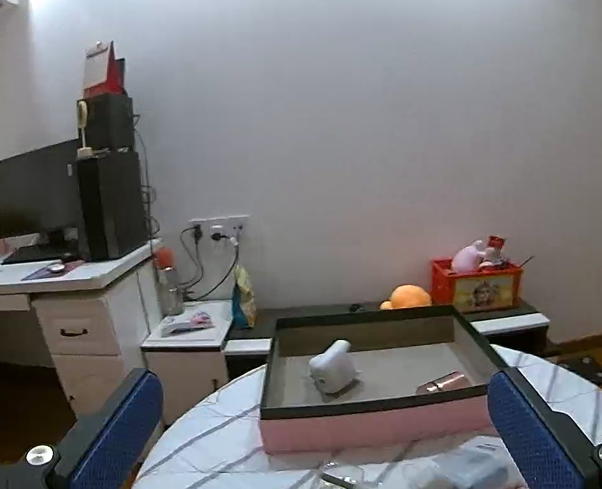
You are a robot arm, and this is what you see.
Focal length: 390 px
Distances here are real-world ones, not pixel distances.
### If I drew a straight line from the spot at pixel (x=46, y=287) to the spot at pixel (x=129, y=134), how long would it be? Roughly is fine.
distance from the spot at pixel (x=46, y=287) to the spot at pixel (x=129, y=134) is roughly 0.6 m

### What's the distance from my viewpoint to the spot at pixel (x=589, y=234)? Roughly is fine.
From where the picture was taken, the spot at pixel (x=589, y=234) is about 1.5 m away.

### I need to know: is the spot at pixel (x=46, y=287) over 0.6 m from the camera?
Yep.

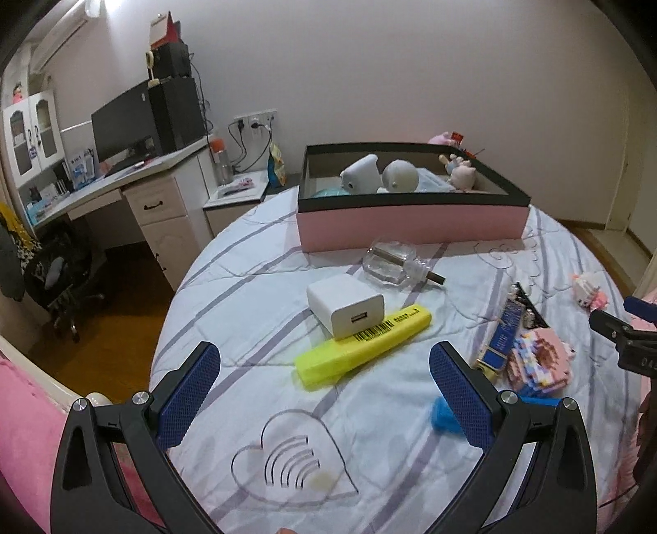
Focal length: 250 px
### If I drew a straight line from the spot at pixel (x=206, y=79) to the spot at pixel (x=379, y=464), how long would it be? Roughly is fine.
distance from the spot at pixel (x=206, y=79) to the spot at pixel (x=379, y=464) is roughly 1.6 m

### What's the distance from my viewpoint to the spot at pixel (x=292, y=210)? Roughly is fine.
From where the picture was taken, the spot at pixel (x=292, y=210) is about 0.3 m away.

### I need to know: is the spot at pixel (x=360, y=122) over 2 m from the camera?
Nope.

